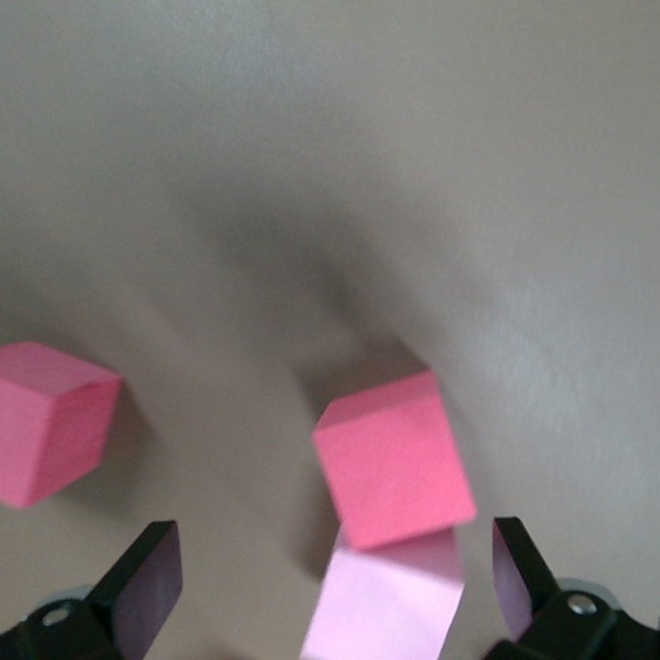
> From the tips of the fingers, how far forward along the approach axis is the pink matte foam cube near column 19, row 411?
9.3 cm ahead.
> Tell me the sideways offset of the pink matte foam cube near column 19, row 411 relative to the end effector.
That's 15.8 cm to the left.
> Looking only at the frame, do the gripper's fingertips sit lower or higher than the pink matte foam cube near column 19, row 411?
In the frame, the gripper's fingertips appear lower than the pink matte foam cube near column 19, row 411.
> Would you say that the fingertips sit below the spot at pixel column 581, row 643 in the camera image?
No.
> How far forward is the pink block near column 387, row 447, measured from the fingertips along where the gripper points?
Estimated 7.5 cm.
